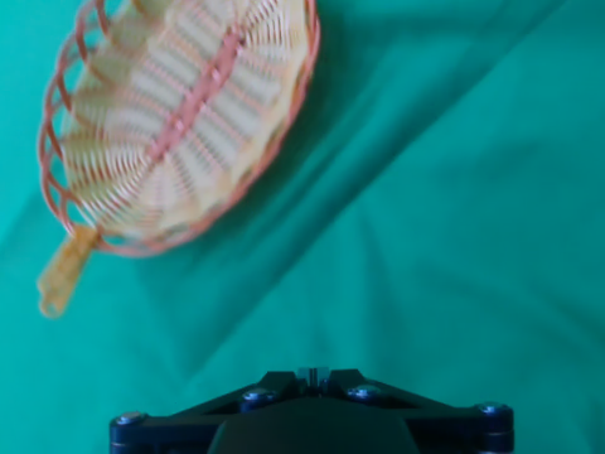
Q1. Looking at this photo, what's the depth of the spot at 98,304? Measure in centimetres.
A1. 40.9 centimetres.

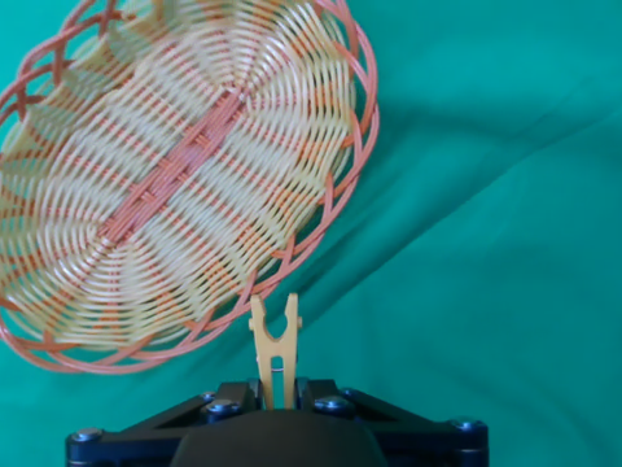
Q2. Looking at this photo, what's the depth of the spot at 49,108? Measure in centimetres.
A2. 26.8 centimetres.

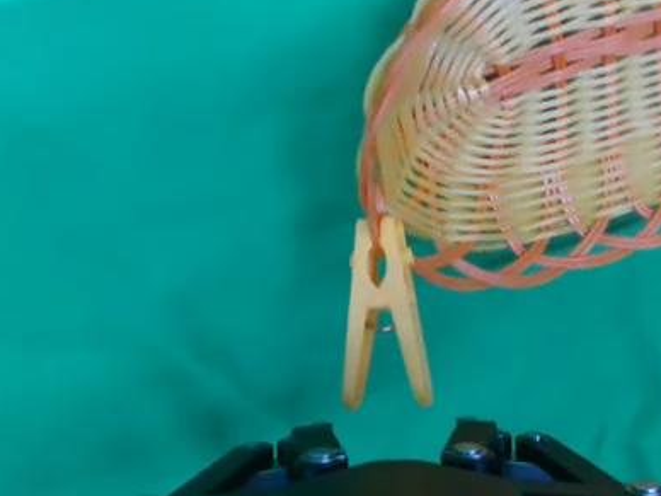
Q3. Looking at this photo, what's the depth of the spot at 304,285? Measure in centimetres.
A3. 30.3 centimetres.

